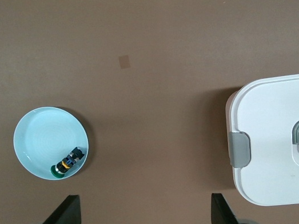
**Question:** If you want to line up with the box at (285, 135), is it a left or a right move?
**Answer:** Confirmed: right.

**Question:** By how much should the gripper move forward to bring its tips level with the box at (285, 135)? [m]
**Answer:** I'd say 0.224m.

